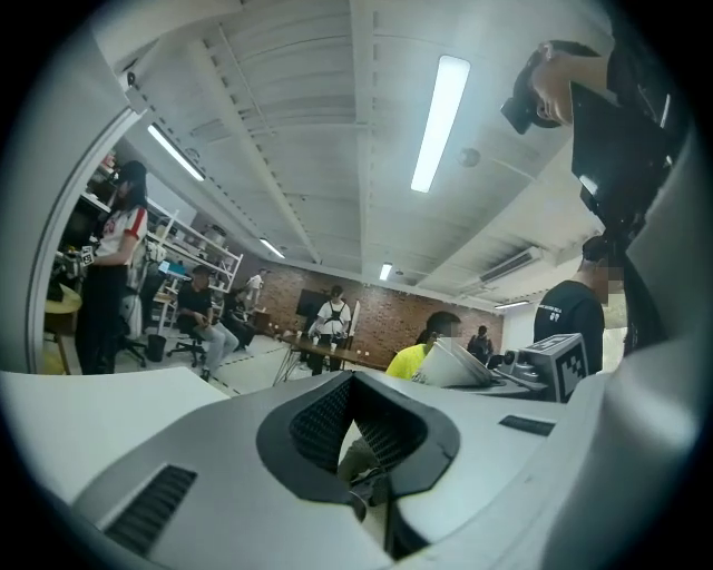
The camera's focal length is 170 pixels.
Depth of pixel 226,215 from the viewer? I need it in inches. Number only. 133.2
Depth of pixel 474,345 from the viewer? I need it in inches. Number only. 128.1
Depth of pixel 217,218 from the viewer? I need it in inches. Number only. 124.9
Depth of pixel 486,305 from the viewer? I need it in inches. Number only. 194.8
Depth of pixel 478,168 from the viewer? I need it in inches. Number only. 53.6
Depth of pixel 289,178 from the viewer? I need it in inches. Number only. 88.2
